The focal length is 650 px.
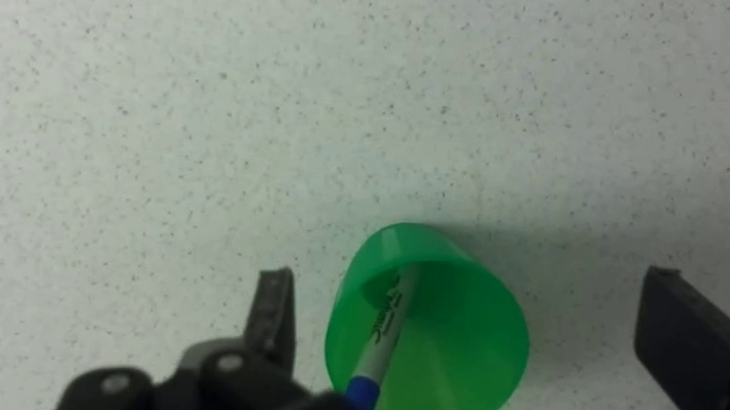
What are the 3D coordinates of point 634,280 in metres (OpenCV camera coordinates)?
(0.134, 0.038, 0.331)

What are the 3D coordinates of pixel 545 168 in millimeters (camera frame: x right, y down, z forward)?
(85, -17, 313)

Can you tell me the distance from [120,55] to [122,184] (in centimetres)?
6.0

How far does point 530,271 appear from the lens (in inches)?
12.91

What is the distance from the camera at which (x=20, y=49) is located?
288 mm

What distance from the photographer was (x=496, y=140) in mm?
308

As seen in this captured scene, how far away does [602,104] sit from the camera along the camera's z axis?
12.01 inches

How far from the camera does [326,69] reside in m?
0.30

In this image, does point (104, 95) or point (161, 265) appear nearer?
point (104, 95)

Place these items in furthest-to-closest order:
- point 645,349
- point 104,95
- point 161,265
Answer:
point 161,265 → point 104,95 → point 645,349

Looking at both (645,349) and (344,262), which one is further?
(344,262)

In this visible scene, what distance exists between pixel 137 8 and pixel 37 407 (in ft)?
0.71

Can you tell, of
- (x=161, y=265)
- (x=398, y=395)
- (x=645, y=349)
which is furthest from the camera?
(x=161, y=265)

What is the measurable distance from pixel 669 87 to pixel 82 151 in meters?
0.27

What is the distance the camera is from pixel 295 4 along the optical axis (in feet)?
0.94

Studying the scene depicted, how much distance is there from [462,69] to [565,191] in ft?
0.25

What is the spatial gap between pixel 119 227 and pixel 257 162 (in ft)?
0.25

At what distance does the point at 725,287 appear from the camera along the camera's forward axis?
0.33m

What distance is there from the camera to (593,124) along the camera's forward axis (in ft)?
1.01

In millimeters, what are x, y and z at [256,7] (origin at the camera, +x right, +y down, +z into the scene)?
(-48, -87, 287)

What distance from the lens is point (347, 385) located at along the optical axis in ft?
0.84

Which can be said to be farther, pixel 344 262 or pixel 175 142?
pixel 344 262

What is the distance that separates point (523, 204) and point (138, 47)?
0.19 m
